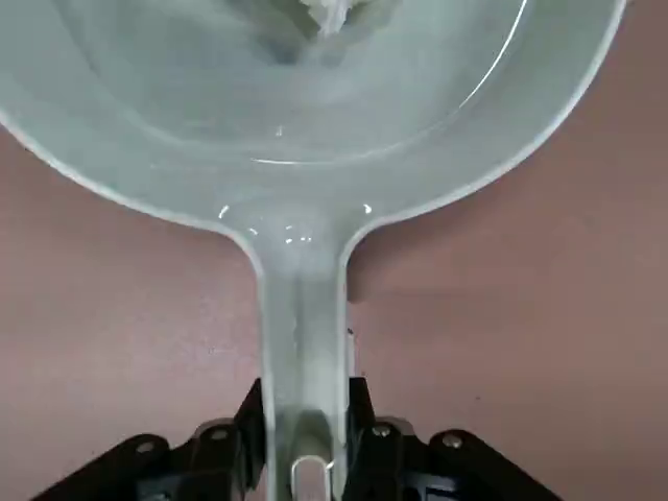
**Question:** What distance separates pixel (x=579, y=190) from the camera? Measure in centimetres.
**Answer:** 21.4 centimetres

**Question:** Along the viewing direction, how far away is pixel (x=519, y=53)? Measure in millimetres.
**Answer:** 162 millimetres

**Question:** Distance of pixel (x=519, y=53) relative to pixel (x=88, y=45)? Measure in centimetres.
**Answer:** 17.7 centimetres

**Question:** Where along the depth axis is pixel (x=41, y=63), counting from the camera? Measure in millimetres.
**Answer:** 145 millimetres

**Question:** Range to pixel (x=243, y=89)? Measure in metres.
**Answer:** 0.183 metres

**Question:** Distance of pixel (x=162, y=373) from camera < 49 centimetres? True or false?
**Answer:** True

